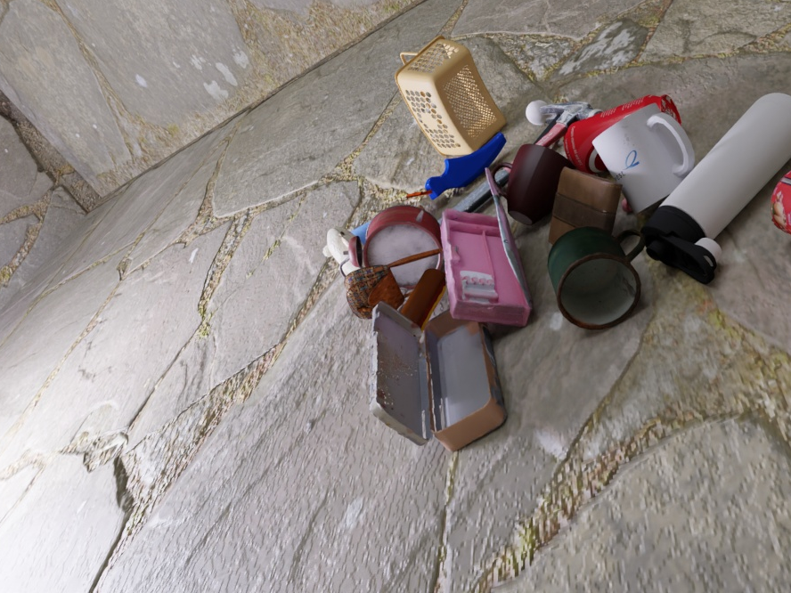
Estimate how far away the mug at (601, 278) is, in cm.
84.3
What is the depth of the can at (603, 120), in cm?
106.9
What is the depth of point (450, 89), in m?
1.385
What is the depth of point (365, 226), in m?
1.284
